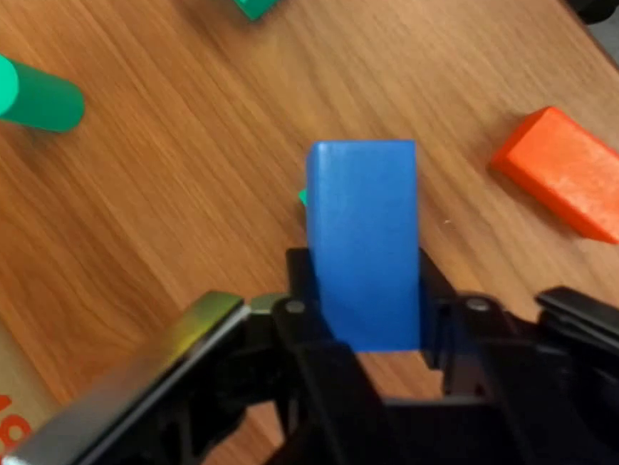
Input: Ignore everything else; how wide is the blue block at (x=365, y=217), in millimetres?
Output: 32 millimetres, roughly.
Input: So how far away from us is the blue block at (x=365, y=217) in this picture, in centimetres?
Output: Roughly 15.5 centimetres from the viewpoint.
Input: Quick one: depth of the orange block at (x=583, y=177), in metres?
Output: It's 0.220 metres away.
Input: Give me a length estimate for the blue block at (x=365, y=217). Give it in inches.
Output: Roughly 2.5 inches at its longest.
